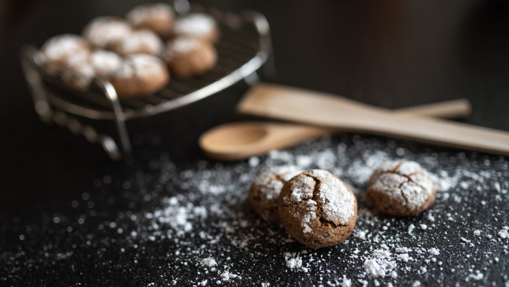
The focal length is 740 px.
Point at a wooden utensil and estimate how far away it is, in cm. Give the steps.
Pixel: (293, 132)
Endpoints: (201, 146), (469, 105)
Size in the image = √((469 − 201)² + (146 − 105)²) = 271 px
Actual size ≈ 19.4 cm
Distance from the camera = focal length × actual size ÷ size in the image = 740 × 19.4 ÷ 271 = 53.0 cm
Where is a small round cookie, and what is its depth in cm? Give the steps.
Pixel: (318, 209)
Endpoints: (286, 183), (349, 235)
Size in the image = √((349 − 286)² + (235 − 183)²) = 82 px
Actual size ≈ 4.7 cm
Distance from the camera = focal length × actual size ÷ size in the image = 740 × 4.7 ÷ 82 = 42.4 cm
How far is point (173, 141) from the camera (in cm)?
55.4
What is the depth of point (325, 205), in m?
0.427
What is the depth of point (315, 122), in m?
0.530
